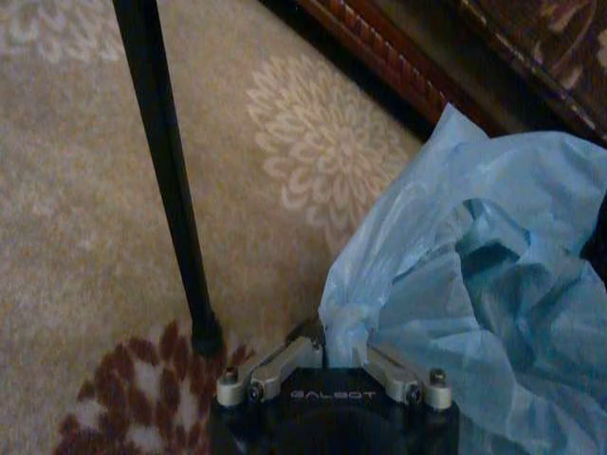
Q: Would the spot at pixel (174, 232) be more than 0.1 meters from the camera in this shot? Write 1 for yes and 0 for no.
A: 1
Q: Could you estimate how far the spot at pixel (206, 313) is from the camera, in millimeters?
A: approx. 314 millimeters
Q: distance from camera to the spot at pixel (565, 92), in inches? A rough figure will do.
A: approx. 24 inches
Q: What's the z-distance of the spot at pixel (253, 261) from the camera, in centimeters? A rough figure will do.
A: approx. 43 centimeters
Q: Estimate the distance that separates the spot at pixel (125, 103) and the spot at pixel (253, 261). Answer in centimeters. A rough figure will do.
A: approx. 25 centimeters
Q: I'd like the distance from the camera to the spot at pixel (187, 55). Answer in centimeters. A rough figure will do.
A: approx. 54 centimeters
